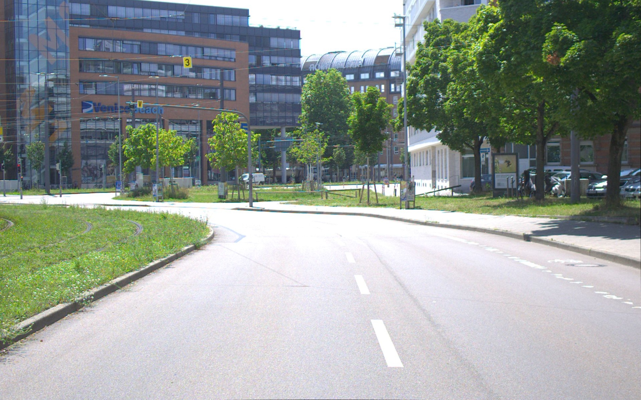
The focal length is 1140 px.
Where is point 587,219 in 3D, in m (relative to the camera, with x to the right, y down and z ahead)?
(8.35, 0.73, 35.47)

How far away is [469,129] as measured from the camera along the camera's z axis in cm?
6148

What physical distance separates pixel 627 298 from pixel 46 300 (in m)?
7.84

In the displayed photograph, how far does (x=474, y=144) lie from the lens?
72.4 metres

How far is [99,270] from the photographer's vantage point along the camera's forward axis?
17.4 m

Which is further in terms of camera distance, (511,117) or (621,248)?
(511,117)

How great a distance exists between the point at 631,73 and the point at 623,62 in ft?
1.10

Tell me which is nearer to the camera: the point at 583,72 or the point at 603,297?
the point at 603,297

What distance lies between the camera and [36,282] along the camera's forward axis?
15.6m

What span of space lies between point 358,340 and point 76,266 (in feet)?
26.5

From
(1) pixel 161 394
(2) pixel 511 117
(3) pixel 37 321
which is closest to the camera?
(1) pixel 161 394

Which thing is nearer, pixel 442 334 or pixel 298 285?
pixel 442 334

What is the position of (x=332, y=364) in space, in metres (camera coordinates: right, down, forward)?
(0.12, 1.42, 9.70)

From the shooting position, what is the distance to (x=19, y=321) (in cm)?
1119

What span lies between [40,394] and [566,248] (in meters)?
20.4

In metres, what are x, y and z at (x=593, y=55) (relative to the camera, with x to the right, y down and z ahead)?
(6.83, -3.46, 28.45)

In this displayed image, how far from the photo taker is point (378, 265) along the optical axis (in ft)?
69.4

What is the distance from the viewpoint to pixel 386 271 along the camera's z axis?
1973 cm

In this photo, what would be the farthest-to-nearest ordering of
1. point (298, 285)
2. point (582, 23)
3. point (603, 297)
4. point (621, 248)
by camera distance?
point (582, 23), point (621, 248), point (298, 285), point (603, 297)

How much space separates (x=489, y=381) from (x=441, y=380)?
374 mm

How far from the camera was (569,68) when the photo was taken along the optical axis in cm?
3304

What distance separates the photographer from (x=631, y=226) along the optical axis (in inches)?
1240

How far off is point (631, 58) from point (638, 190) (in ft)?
55.1
